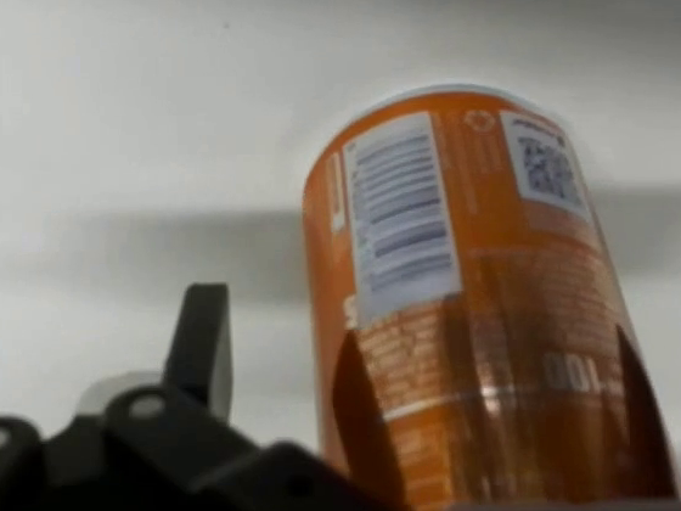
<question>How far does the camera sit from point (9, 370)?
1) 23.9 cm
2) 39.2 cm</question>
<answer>1</answer>
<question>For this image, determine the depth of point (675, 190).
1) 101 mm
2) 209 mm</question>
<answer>2</answer>
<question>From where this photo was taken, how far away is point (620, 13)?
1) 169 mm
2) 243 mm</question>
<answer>1</answer>
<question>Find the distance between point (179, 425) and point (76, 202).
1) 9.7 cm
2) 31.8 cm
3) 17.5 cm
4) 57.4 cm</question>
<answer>1</answer>
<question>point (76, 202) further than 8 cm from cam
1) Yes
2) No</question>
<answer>1</answer>
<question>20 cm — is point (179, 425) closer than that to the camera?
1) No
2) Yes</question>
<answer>2</answer>
